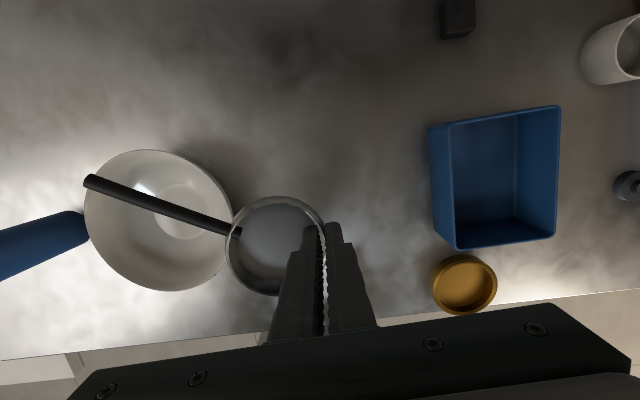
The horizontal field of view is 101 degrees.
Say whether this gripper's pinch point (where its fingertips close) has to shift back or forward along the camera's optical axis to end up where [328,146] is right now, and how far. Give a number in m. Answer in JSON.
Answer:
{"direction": "forward", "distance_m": 0.220}

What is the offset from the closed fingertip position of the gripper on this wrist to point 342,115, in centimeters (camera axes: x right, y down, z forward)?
(3.2, -16.1, 20.8)

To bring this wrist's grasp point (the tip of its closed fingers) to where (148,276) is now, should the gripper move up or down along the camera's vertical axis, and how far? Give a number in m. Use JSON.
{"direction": "down", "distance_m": 0.094}

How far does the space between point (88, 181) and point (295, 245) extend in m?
0.143

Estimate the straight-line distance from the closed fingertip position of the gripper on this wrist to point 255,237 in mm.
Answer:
54

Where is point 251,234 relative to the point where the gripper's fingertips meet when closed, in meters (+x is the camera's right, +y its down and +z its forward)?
(-0.057, -0.002, 0.004)

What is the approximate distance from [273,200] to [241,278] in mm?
67

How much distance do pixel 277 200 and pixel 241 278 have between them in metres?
0.069

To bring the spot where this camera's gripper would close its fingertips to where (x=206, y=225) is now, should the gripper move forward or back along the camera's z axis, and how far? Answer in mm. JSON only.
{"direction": "back", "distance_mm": 21}

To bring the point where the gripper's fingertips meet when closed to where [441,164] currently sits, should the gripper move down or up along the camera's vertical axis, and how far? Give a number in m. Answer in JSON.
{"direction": "up", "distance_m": 0.079}

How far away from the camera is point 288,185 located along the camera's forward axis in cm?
44.3

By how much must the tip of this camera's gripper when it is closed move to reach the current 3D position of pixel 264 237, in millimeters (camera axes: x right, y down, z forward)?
(-47, 0, 6)

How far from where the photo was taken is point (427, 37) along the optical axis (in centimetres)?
38.5

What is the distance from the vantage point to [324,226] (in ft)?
0.654

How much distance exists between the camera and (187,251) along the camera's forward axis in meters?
0.460

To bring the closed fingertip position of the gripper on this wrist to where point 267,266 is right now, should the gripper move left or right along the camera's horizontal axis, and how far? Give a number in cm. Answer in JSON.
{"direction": "left", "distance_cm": 4.6}

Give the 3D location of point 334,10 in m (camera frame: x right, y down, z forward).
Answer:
(0.021, -0.269, 0.379)

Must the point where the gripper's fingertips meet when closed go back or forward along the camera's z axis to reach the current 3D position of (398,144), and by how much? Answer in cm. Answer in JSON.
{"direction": "forward", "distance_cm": 21.6}

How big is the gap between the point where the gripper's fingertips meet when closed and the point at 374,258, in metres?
0.291

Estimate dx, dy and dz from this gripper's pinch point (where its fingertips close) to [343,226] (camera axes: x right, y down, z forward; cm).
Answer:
(3.8, 1.6, 25.2)
